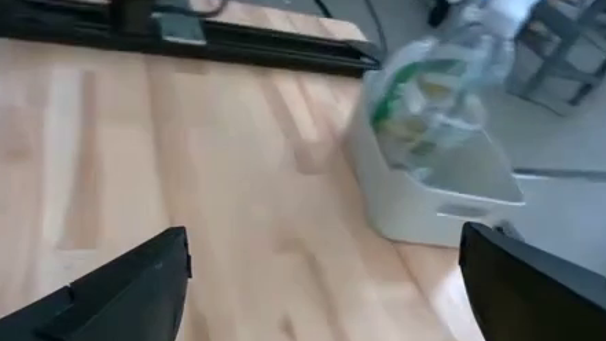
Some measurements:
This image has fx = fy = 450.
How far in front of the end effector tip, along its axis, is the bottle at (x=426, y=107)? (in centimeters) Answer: approximately 32.4 cm
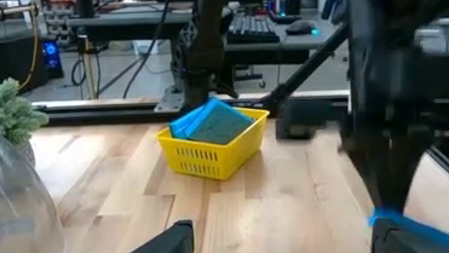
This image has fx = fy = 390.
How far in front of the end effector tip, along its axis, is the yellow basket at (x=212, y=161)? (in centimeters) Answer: approximately 40.0 cm
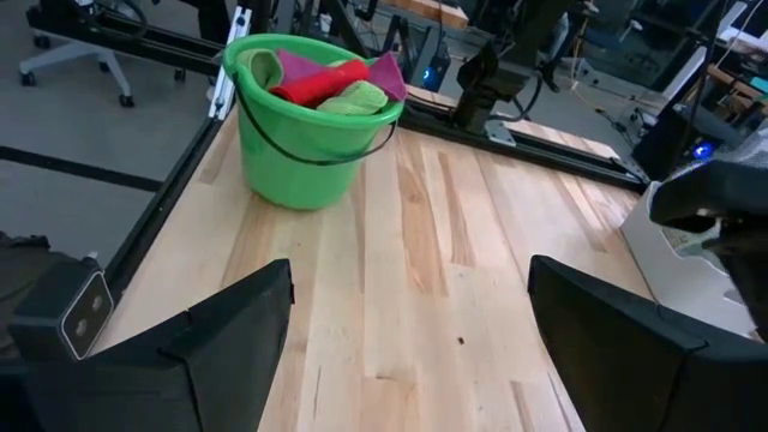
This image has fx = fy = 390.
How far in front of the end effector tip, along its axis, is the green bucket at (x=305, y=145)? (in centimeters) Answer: approximately 23.3 cm
